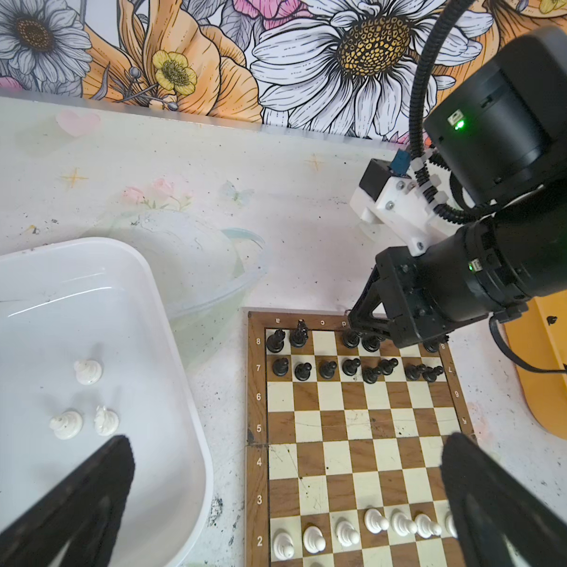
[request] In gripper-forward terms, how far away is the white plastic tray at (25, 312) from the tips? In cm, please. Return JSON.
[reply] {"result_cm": 19}
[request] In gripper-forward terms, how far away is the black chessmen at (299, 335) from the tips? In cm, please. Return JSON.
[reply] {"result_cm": 20}
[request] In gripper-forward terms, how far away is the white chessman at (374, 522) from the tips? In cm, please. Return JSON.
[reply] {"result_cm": 9}
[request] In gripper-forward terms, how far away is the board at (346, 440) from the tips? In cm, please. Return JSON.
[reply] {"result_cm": 14}
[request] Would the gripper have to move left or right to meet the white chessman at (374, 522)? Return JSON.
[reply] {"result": "right"}
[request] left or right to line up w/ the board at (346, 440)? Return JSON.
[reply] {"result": "right"}
